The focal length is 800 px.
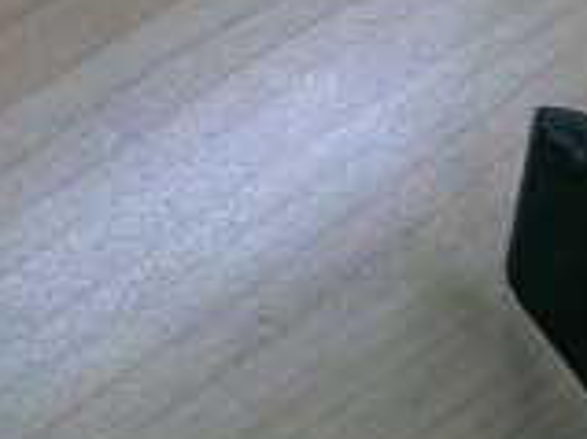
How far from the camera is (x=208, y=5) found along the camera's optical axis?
0.400ft

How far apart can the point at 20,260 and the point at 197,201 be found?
25mm

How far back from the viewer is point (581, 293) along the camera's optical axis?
0.090 m

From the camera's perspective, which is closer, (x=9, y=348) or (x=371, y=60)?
(x=9, y=348)

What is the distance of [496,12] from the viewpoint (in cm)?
13.4

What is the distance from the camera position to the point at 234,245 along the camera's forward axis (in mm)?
109

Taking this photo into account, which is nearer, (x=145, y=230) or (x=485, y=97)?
(x=145, y=230)

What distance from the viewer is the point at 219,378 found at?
0.333 feet

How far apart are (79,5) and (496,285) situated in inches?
2.84

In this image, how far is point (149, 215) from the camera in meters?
0.107

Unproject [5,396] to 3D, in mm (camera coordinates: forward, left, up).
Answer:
(94, 35, -22)

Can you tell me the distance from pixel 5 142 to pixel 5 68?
1.2 centimetres

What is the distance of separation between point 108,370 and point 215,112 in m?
0.040

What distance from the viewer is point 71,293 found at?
10.1 cm

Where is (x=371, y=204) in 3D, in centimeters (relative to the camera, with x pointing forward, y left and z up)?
(11.6, -1.0, 0.2)

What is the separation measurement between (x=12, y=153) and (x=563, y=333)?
0.233 ft

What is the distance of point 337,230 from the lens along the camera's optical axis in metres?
0.113

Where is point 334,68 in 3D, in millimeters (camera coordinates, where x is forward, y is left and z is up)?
(123, -6, 23)

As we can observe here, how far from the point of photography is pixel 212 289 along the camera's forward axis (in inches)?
4.15

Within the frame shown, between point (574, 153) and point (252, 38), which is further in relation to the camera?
point (252, 38)
